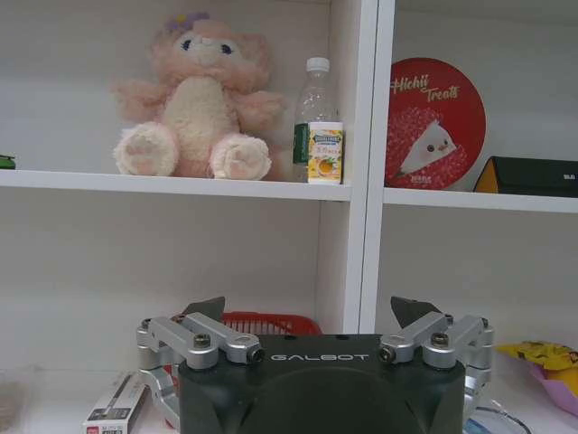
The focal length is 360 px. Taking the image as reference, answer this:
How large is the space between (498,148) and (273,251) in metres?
0.46

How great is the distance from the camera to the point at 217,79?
1.694 feet

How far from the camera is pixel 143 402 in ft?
1.78

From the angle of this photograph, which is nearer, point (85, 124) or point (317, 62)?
point (317, 62)

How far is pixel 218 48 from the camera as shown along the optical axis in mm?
509

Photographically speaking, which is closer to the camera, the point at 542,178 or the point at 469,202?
the point at 469,202

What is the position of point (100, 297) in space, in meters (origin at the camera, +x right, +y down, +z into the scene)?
(-0.340, 0.134, 0.635)

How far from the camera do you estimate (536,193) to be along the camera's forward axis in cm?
56.1

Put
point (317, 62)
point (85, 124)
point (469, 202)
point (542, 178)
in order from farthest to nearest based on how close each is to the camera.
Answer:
point (85, 124)
point (542, 178)
point (317, 62)
point (469, 202)

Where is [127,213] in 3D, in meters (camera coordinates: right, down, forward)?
(-0.287, -0.015, 0.628)

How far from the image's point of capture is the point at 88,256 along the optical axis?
0.63 m

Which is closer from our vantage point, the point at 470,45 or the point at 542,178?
the point at 542,178

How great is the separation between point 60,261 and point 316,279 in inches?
17.94

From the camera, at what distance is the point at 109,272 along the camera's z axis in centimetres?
63.3

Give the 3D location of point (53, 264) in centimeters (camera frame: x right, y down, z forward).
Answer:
(-41.9, 7.5, 62.6)

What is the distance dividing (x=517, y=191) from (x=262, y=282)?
1.479ft

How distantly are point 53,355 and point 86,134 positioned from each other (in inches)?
15.77

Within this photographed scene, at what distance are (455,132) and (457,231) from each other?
0.19 m

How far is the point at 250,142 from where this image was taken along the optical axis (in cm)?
43.0

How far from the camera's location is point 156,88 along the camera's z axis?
0.52 meters

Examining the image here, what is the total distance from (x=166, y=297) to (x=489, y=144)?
2.154 feet

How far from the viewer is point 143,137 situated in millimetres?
407

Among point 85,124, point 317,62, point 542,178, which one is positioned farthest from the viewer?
point 85,124
